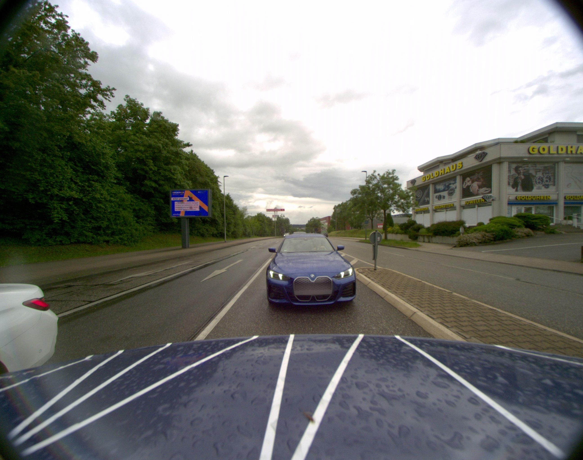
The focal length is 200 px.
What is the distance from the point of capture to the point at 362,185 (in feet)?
87.2

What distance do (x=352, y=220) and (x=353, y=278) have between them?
61.7 m

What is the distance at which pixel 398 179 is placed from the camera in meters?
22.8

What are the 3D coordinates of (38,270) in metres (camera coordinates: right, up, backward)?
(-11.31, -1.72, -9.13)

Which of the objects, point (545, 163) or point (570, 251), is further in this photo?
point (545, 163)

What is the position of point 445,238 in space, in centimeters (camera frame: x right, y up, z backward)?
(1730, -66, -2318)

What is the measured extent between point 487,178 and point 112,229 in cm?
3930

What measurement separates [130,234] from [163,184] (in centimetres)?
643

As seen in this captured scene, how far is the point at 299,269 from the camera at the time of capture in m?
4.08

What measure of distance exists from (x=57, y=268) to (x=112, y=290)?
6.08 meters

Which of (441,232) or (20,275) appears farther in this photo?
(441,232)

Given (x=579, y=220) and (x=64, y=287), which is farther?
(x=579, y=220)

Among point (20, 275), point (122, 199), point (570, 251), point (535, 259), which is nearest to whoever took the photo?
point (20, 275)

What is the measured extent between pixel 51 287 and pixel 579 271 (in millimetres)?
18840

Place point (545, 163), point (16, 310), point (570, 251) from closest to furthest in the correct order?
point (16, 310), point (570, 251), point (545, 163)

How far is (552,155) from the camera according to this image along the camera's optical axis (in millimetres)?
21885

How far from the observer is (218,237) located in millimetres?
40568

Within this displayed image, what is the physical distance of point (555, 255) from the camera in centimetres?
1079

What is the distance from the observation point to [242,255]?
15290 millimetres

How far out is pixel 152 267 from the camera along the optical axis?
35.2 ft

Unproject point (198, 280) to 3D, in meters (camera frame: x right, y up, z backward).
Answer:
(-3.46, -1.77, -7.51)

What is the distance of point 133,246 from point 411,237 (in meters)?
33.2

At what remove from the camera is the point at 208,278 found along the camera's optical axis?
7837 mm
